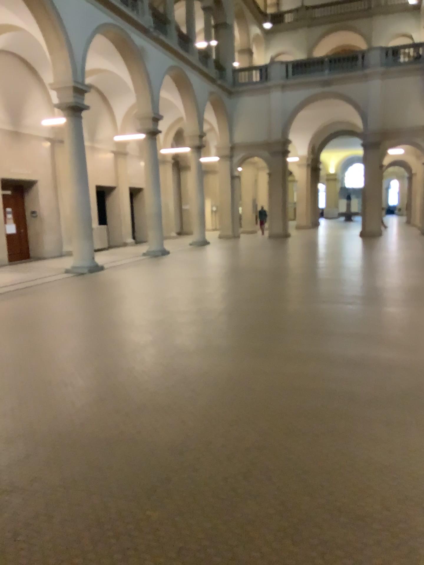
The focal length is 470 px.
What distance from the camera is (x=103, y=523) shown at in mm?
2324

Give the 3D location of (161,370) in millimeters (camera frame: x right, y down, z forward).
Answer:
(-471, 894, 4406)

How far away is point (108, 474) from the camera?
2.74 m

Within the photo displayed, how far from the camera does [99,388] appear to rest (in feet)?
13.3

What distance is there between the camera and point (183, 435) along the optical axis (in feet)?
10.4

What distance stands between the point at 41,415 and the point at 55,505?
3.95ft

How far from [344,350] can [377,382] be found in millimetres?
840

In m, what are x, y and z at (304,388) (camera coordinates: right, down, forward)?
(0.79, 0.95, 3.93)

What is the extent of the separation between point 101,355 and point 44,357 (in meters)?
0.59

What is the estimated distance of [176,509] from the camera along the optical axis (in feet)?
7.91

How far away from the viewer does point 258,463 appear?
2.80 meters

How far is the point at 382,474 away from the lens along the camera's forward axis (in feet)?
8.70

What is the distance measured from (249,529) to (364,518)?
0.57 meters

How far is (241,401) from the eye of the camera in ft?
12.1

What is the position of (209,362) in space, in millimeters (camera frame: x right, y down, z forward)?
(-13, 849, 4617)

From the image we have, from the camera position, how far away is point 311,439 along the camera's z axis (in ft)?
10.1

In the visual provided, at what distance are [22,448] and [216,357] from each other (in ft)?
6.98
